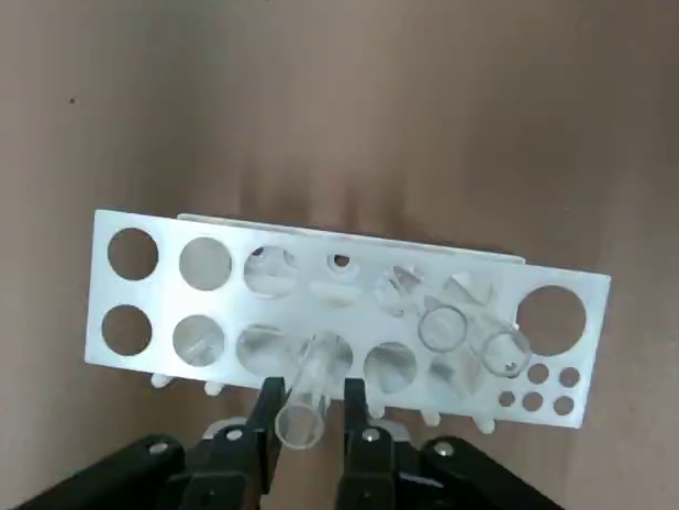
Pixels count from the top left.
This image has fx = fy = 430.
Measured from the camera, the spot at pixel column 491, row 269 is 180 mm away.
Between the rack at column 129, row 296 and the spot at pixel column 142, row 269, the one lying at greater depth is the spot at pixel column 142, row 269.
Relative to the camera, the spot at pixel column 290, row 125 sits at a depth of 271 mm.
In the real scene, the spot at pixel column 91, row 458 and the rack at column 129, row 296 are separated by 186 mm, point to point.
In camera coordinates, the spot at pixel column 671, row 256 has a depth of 271 mm.
